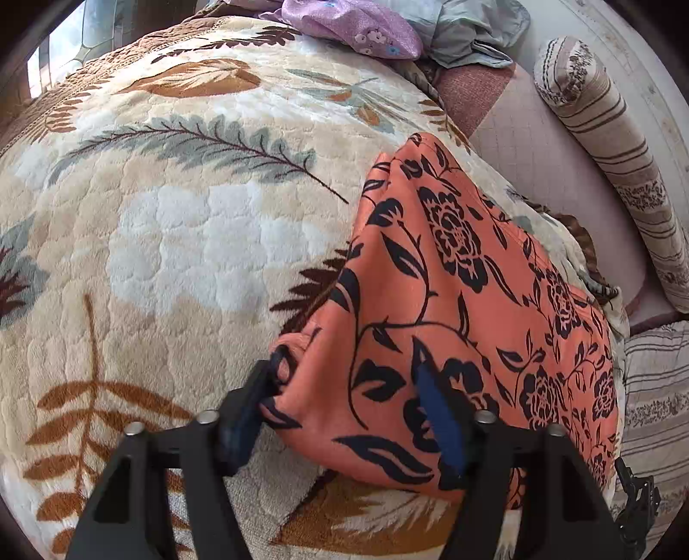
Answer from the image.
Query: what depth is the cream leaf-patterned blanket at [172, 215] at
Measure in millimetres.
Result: Approximately 120 mm
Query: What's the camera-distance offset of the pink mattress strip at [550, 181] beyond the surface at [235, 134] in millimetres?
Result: Approximately 170 mm
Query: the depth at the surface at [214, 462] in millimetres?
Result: Approximately 56 mm
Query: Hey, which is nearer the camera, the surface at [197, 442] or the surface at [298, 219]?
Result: The surface at [197, 442]
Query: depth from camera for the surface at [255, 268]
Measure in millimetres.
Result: Approximately 131 mm
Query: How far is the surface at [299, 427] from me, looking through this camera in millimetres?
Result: Approximately 86 mm
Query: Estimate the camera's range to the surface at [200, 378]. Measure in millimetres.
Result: Approximately 100 mm
